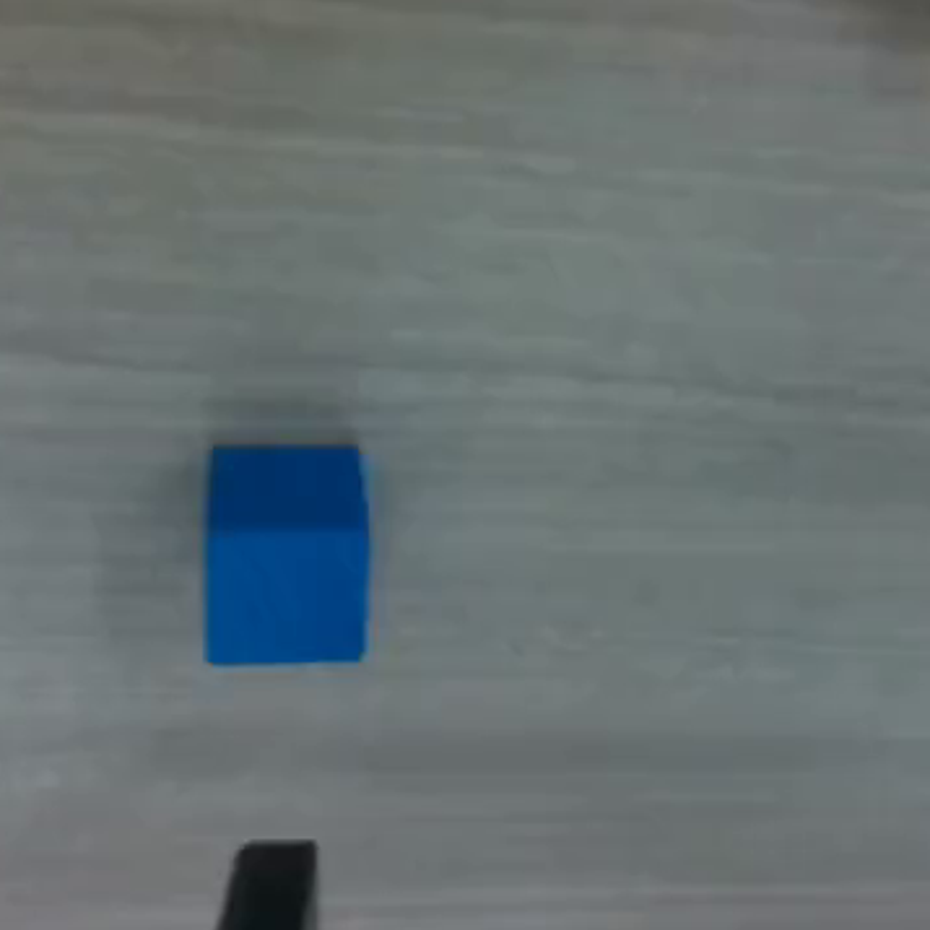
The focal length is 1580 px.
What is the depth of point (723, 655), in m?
0.29
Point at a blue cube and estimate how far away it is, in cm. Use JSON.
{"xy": [289, 531], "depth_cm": 24.0}
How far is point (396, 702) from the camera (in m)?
0.29
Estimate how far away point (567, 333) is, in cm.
25.9
